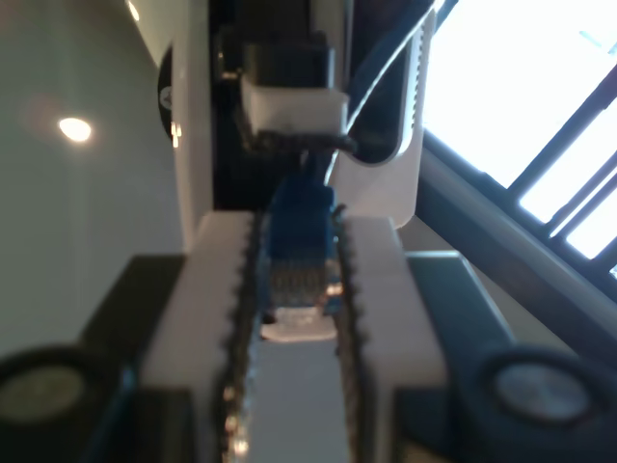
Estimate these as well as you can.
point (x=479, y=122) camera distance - 7.3 feet
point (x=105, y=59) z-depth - 7.0 feet
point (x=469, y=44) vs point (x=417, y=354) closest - point (x=417, y=354)
